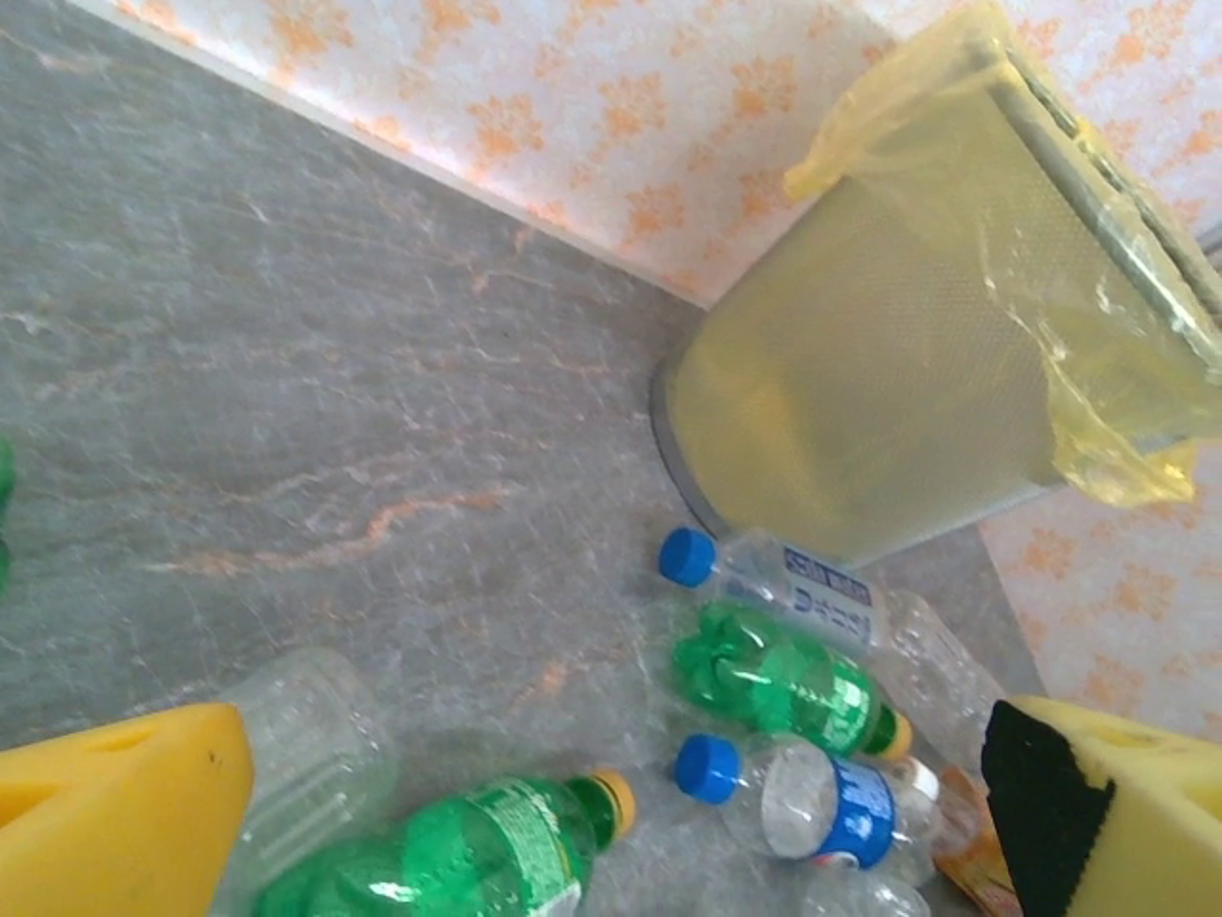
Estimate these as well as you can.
From the image, the width of the green plastic bottle near <760, 673> is estimated at 55mm.
Straight-line distance, the blue label near <860, 839> to the green plastic bottle near <760, 673>: 94mm.
The camera is separated from the yellow cap near <613, 782> by 332mm.
